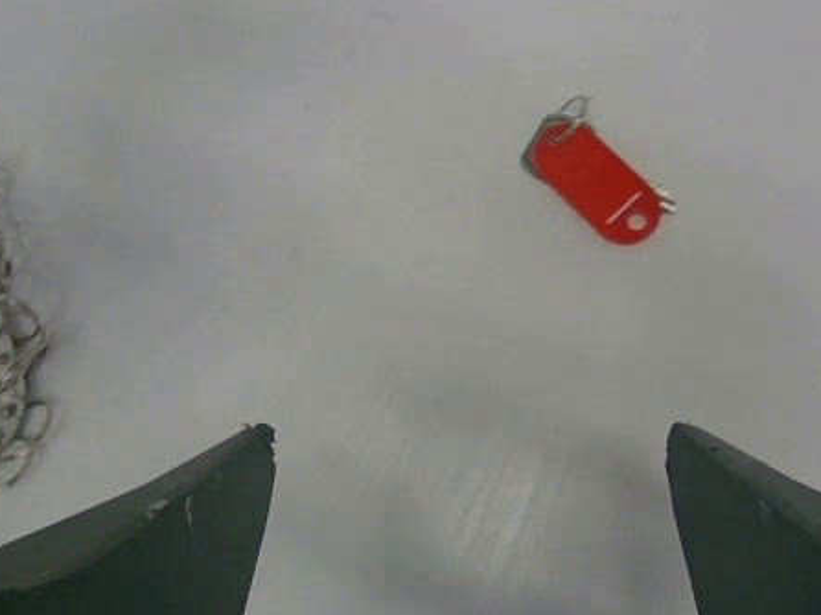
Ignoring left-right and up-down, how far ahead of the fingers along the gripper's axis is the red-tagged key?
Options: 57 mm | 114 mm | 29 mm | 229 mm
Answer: 114 mm
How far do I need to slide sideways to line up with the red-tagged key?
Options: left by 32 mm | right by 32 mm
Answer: right by 32 mm
